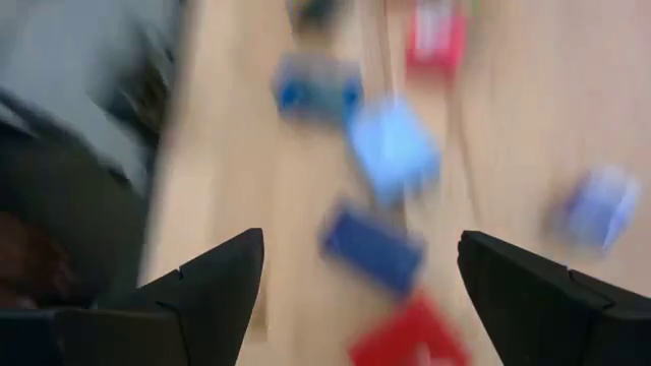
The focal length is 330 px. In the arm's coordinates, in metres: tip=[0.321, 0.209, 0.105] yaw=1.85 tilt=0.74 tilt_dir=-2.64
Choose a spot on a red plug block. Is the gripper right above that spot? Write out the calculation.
Red plug block: at (437, 37)
Spot straight below the gripper: (376, 271)
Gap right in the picture ≈ 0.051 m
Gap up in the picture ≈ 0.154 m
Picture right, in the arm's axes = (cos(yaw), sin(yaw)) = (cos(1.85), sin(1.85)) = (-0.276, 0.961)
Picture up, in the arm's axes = (-sin(yaw), cos(yaw)) = (-0.961, -0.276)
Move = gap right × picture right + gap up × picture up = 0.051 × (-0.276, 0.961) + 0.154 × (-0.961, -0.276) = (-0.162, 0.007) m
New position = tip + move = (0.321, 0.209) + (-0.162, 0.007) = (0.159, 0.216) m
Distance to move = √((-0.162)² + 0.007²) = 0.162 m
Lined up (within 0.02 m)? 0.162 ≥ 0.02, so no
